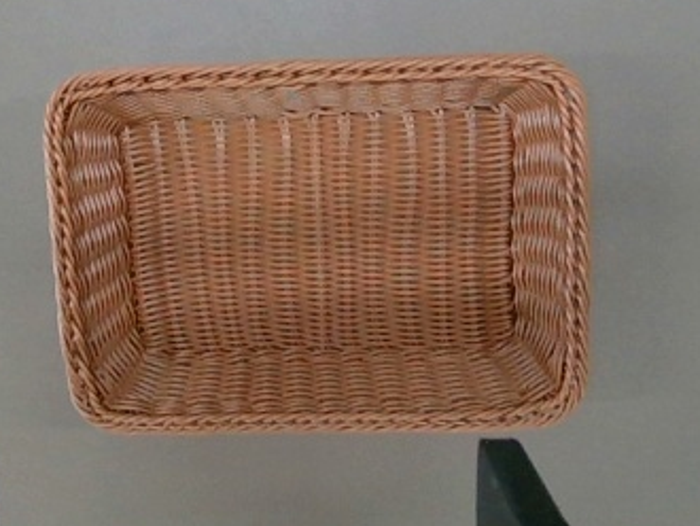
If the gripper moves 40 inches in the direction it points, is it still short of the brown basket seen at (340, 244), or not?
no

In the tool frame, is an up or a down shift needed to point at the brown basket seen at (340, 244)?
down

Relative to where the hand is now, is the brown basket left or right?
right

